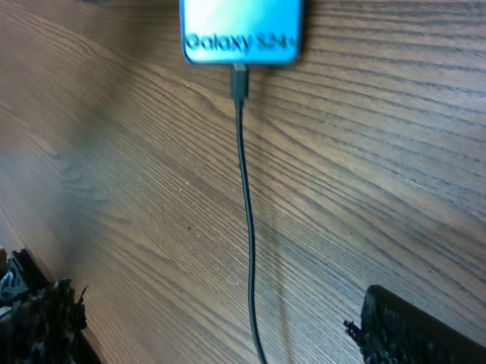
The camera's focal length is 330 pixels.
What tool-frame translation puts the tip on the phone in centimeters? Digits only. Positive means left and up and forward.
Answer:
-1.1, 7.1, 15.1
